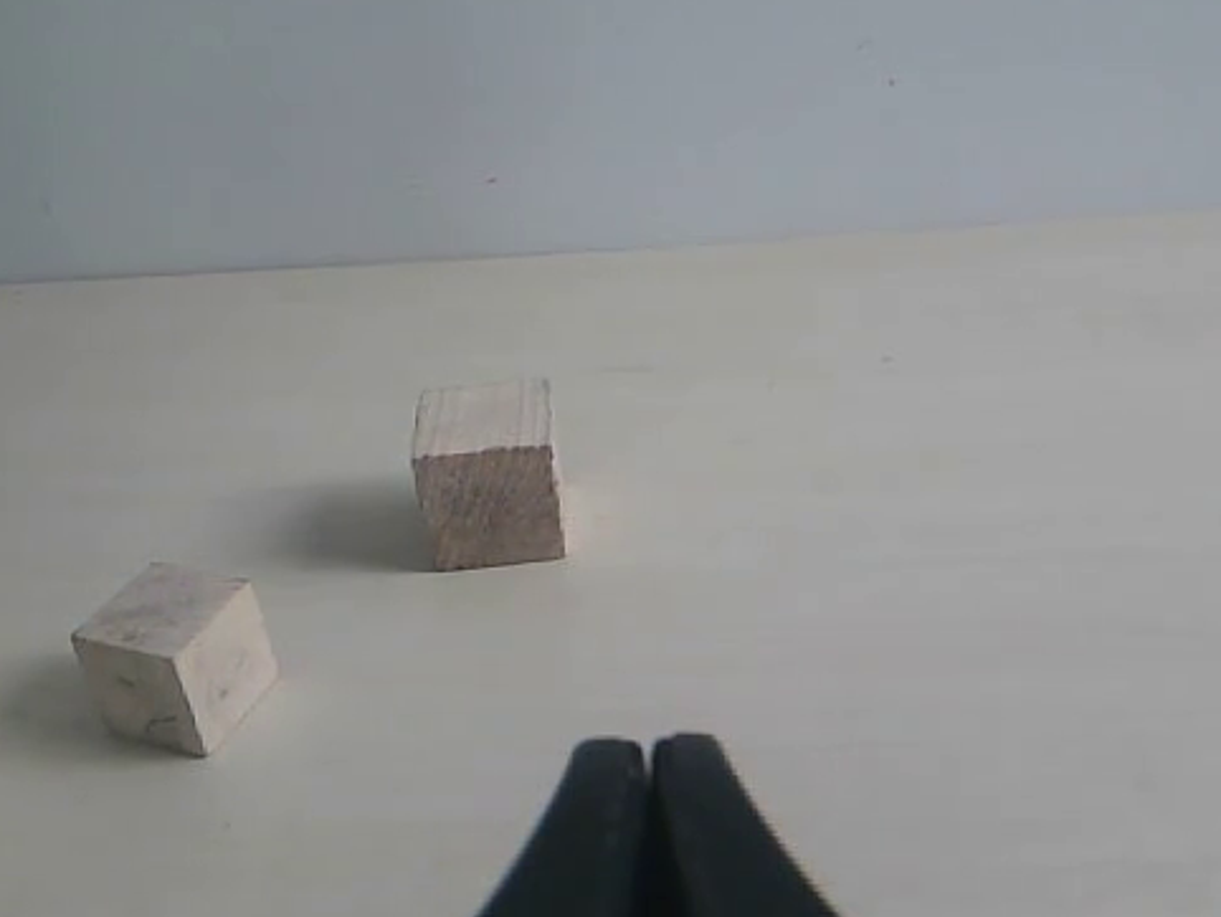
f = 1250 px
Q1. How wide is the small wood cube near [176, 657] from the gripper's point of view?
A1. 6cm

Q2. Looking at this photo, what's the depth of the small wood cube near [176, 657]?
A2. 36cm

